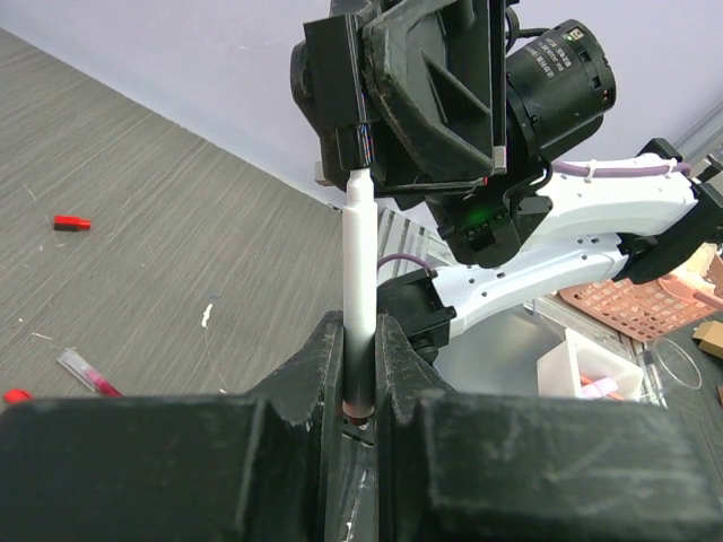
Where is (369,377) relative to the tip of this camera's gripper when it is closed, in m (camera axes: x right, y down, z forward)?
(0.005, 0.013, -0.023)

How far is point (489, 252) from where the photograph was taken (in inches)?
12.05

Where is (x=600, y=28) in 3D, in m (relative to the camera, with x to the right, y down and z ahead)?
(0.294, -0.301, 0.540)

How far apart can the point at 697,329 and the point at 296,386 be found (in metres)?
2.827

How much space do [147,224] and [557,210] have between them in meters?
0.452

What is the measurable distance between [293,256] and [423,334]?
0.813ft

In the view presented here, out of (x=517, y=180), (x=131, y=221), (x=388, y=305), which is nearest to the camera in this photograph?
(x=517, y=180)

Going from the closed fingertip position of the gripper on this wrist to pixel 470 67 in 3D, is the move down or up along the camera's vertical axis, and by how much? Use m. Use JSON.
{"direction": "up", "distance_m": 0.092}

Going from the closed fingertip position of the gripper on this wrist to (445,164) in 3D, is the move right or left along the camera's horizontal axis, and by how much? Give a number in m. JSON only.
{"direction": "right", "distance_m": 0.030}

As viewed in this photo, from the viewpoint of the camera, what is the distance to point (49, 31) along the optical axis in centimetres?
66.4

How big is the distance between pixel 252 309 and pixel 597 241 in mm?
381

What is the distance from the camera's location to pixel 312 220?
0.667 meters

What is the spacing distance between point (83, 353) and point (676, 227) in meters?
0.560

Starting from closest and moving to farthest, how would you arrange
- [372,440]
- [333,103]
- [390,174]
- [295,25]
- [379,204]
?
1. [333,103]
2. [390,174]
3. [372,440]
4. [295,25]
5. [379,204]

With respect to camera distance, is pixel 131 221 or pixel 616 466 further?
pixel 131 221

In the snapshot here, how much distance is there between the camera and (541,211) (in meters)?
0.309

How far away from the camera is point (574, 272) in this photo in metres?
0.435

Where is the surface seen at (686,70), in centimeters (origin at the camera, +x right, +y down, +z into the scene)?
(40.9, -25.5, 55.3)

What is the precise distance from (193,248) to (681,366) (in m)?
0.822

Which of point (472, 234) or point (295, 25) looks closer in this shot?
point (472, 234)

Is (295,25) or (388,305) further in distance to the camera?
(295,25)

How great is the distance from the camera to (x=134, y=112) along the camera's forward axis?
2.104 ft

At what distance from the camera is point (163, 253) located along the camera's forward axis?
0.515 metres

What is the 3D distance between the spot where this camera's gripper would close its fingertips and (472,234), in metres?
0.165

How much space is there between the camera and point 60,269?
449mm

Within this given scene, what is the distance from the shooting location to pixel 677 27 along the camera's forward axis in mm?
525

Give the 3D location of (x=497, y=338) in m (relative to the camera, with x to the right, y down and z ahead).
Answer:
(0.210, 0.101, 0.685)
